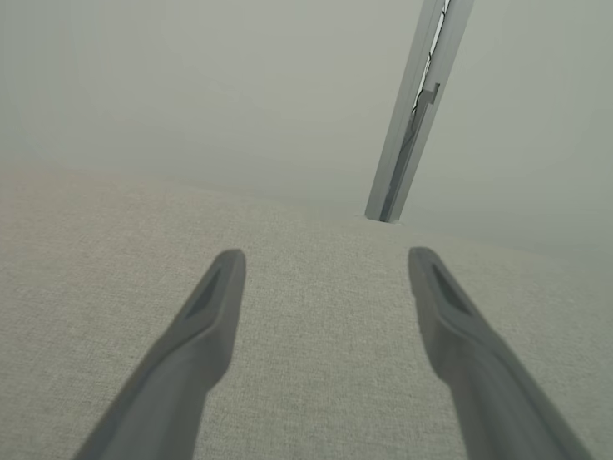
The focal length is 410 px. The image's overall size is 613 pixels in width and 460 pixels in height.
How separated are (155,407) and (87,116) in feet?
2.638

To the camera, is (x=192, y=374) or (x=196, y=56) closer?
(x=192, y=374)

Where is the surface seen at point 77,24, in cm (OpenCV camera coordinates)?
(-36.9, -33.3, 67.3)

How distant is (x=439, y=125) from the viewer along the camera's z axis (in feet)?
2.302

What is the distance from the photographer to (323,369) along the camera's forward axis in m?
0.248

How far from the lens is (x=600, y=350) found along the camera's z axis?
309mm

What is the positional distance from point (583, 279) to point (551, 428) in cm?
46.2

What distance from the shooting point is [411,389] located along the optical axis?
245 mm

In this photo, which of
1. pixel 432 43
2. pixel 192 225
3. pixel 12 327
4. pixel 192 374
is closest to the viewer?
pixel 192 374

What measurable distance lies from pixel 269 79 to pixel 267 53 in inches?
1.57

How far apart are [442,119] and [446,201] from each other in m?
0.158

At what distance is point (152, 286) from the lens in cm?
29.1

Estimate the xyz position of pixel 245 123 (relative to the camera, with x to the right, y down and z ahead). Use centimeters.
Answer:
(-10.5, -18.6, 72.4)

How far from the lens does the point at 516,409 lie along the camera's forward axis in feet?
0.195

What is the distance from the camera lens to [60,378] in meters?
0.218

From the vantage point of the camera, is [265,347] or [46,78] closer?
[265,347]

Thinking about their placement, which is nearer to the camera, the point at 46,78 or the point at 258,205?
the point at 258,205

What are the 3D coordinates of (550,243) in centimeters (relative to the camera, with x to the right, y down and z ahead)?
(48.5, 2.7, 77.9)

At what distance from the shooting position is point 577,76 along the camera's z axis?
0.637m

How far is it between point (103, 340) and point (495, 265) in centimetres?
36.2

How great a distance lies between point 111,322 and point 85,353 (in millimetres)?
26

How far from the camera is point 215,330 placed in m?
0.080

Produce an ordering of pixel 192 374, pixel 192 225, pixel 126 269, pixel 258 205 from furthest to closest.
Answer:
pixel 258 205 > pixel 192 225 > pixel 126 269 > pixel 192 374
